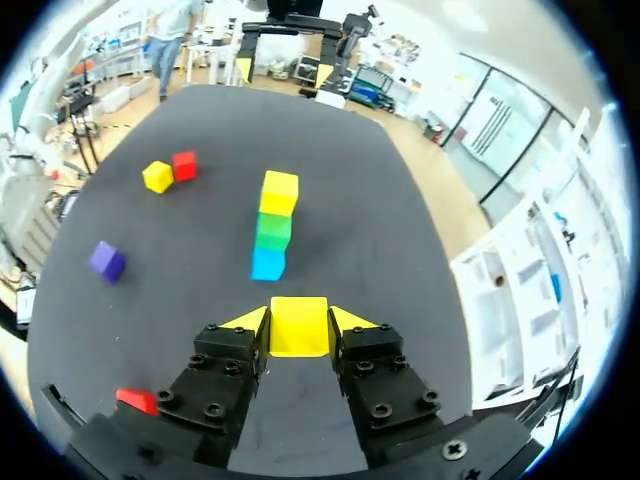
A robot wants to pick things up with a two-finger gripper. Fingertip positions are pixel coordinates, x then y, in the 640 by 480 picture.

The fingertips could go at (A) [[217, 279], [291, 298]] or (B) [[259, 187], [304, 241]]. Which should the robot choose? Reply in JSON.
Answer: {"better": "B", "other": "misses"}

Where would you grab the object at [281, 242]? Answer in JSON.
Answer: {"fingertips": [[241, 203], [310, 223]]}

